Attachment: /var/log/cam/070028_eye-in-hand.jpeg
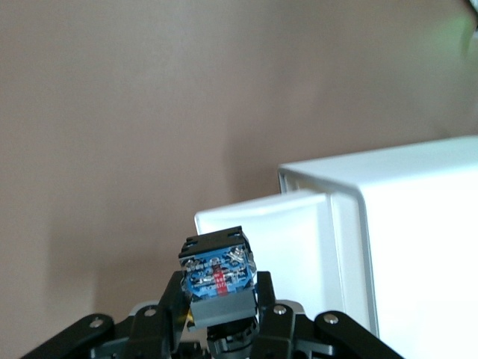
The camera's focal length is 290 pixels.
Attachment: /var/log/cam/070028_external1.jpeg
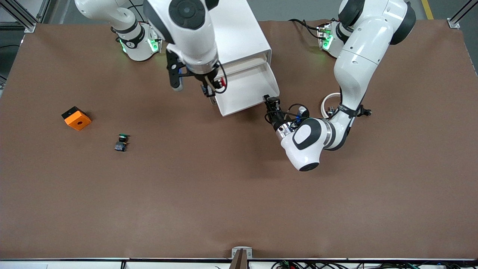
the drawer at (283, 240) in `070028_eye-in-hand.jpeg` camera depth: 36.6 cm.
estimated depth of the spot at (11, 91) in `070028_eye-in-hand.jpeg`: 44.0 cm.
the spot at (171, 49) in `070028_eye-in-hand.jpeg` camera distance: 46.1 cm.
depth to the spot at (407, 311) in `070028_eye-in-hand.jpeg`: 27.5 cm.
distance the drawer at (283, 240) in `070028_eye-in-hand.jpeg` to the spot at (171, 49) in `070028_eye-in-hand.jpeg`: 34.4 cm.
